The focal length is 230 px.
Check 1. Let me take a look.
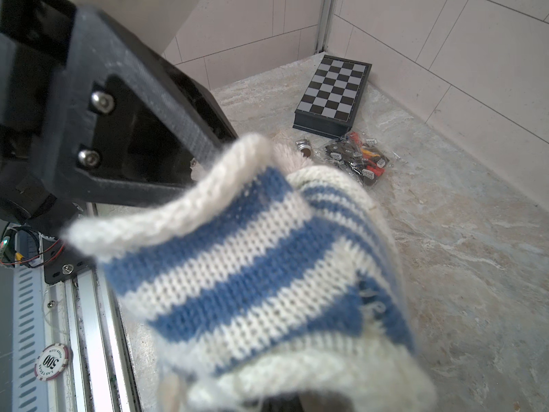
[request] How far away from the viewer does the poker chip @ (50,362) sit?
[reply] 10.6 inches
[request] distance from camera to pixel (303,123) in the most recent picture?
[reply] 21.4 inches
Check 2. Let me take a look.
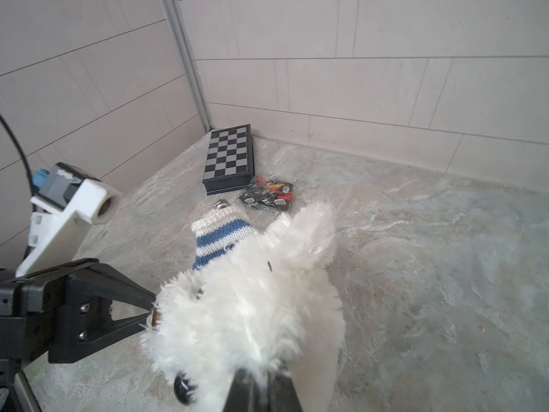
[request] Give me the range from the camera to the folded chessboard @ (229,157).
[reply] 24.2 inches
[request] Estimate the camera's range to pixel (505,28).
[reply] 15.8 inches
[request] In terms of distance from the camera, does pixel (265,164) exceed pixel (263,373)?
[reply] Yes
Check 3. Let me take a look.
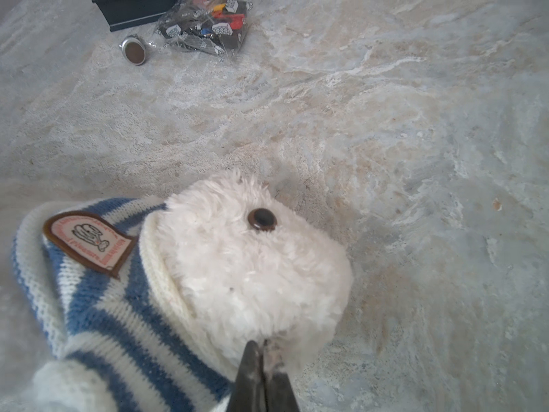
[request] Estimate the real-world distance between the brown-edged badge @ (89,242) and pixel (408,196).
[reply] 10.3 inches
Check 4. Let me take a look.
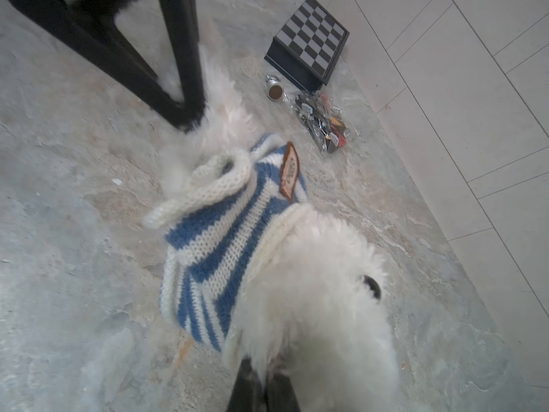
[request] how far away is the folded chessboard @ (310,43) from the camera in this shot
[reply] 19.5 inches
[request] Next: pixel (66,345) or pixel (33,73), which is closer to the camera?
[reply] Pixel (66,345)
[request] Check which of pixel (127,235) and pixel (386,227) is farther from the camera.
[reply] Pixel (386,227)
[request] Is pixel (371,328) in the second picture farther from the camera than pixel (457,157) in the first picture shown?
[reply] No
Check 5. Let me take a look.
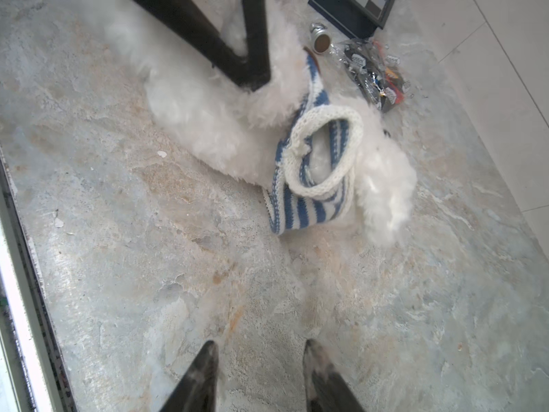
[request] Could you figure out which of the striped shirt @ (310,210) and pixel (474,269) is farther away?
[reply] Pixel (474,269)
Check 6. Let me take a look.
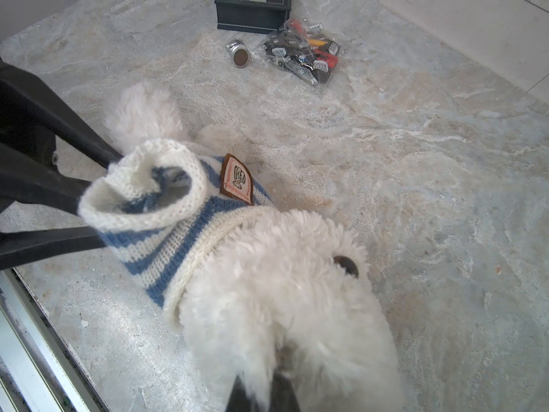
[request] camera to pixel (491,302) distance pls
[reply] 11.4 inches
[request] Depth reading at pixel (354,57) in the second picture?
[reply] 20.6 inches
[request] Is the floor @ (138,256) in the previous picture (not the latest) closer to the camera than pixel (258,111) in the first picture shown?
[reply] Yes
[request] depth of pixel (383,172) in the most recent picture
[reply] 13.5 inches
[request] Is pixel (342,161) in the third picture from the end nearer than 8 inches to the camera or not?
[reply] No
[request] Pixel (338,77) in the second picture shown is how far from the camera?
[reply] 22.1 inches
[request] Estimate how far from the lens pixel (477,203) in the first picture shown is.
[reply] 18.1 inches
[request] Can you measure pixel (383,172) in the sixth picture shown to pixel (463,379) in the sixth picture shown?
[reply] 9.4 inches
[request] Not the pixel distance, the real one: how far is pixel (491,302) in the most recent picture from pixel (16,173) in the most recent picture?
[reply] 16.7 inches
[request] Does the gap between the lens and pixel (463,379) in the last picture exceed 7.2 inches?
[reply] Yes
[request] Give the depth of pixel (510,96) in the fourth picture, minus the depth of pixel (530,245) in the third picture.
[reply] 9.6 inches
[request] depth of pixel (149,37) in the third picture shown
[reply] 13.6 inches
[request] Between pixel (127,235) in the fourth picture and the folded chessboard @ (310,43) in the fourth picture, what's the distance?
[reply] 18.9 inches
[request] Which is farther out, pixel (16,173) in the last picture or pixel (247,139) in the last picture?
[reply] Pixel (247,139) in the last picture
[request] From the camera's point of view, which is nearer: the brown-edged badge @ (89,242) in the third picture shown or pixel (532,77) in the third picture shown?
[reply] The brown-edged badge @ (89,242) in the third picture shown
